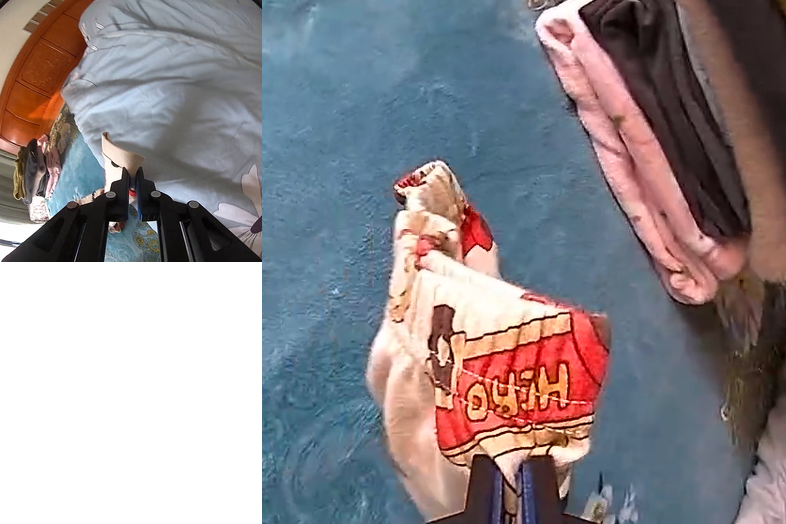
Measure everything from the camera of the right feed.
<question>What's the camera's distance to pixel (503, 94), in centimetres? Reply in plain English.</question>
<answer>Looking through the camera, pixel (503, 94) is about 22.8 cm away.</answer>
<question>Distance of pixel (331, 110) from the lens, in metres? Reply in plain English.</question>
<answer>From the viewpoint of this photo, pixel (331, 110) is 0.174 m away.</answer>
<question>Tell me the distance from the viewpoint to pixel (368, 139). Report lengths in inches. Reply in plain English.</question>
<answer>Pixel (368, 139) lies at roughly 7.2 in from the camera.</answer>
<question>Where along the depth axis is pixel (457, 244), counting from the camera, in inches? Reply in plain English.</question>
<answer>The distance between the lens and pixel (457, 244) is 5.8 in.</answer>
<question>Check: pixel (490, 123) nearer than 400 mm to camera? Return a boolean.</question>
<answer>True</answer>
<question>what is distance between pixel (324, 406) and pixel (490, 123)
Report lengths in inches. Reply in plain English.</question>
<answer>Pixel (324, 406) and pixel (490, 123) sit about 4.9 in from each other.</answer>
